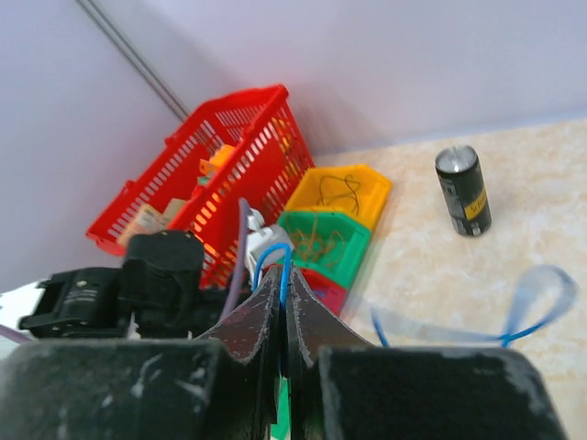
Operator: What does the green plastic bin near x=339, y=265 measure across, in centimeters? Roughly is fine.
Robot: roughly 11 centimeters
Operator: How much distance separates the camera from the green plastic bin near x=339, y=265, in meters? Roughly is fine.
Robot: roughly 0.61 meters
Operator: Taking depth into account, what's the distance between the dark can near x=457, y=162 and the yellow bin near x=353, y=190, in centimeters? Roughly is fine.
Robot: roughly 28 centimeters
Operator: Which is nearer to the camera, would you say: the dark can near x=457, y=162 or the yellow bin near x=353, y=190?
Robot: the dark can
